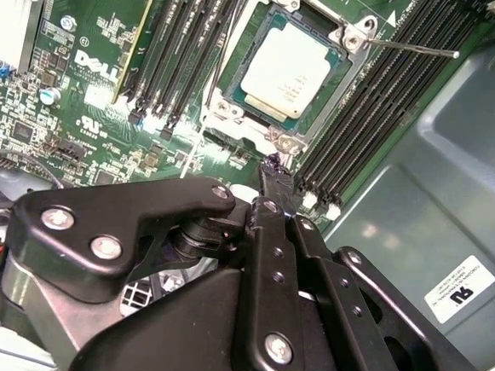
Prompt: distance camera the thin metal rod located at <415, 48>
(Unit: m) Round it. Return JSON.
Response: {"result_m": 0.15}

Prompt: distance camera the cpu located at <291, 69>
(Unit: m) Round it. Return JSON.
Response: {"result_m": 0.19}

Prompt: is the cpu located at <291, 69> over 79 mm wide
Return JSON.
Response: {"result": false}

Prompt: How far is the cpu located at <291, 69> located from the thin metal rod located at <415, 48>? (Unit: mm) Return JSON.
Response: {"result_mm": 67}

